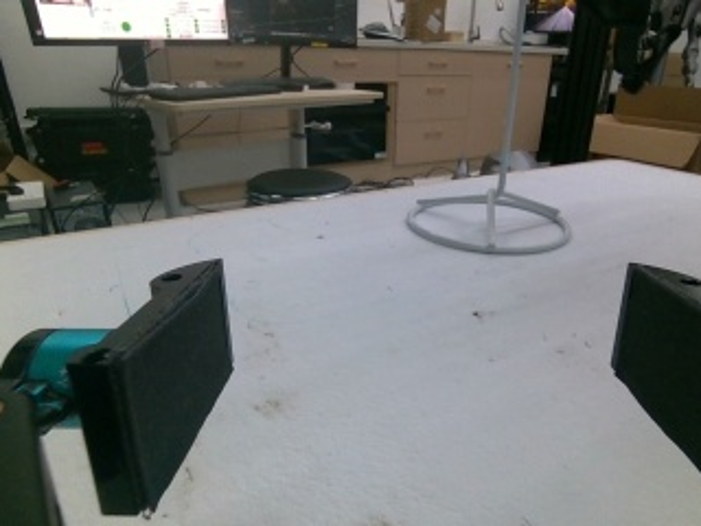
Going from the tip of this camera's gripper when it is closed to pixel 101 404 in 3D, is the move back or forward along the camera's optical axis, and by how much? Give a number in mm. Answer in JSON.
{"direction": "back", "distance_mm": 51}

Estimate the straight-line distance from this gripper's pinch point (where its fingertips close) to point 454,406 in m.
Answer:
0.110

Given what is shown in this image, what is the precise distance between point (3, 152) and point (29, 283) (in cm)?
263.4

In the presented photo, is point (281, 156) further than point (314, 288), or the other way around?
point (281, 156)

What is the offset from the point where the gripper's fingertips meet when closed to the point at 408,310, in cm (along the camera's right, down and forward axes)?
(2.0, 2.2, 17.9)

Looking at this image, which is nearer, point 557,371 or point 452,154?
point 557,371

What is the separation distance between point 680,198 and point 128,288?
0.636 m

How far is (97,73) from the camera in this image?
263.9cm

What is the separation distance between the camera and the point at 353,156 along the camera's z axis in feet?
7.821

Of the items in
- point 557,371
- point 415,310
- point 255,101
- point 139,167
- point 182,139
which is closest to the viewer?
point 557,371

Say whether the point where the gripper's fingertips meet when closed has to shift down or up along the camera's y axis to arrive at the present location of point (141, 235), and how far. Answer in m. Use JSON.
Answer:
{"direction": "up", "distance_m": 0.029}

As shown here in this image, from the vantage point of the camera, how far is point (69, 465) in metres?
0.171

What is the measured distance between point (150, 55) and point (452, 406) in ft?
5.888

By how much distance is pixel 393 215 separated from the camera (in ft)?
1.606

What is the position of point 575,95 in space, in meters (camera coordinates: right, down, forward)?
(0.963, -0.718, 1.975)

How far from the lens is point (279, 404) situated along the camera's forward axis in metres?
0.203

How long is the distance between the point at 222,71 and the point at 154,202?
2.766ft

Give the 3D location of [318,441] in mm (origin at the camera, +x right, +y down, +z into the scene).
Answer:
(-12, 68, 182)

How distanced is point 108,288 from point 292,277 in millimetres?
118

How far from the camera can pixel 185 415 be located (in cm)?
7.7

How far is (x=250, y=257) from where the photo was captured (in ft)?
1.213

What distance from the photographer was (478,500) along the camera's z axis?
6.16 inches

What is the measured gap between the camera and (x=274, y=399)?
0.206m

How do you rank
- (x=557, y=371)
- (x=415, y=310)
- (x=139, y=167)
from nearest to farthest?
(x=557, y=371), (x=415, y=310), (x=139, y=167)

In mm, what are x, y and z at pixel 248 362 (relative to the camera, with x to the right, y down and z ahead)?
(-49, 48, 233)

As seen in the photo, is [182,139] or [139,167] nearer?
[182,139]

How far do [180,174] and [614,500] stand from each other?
1.926 m
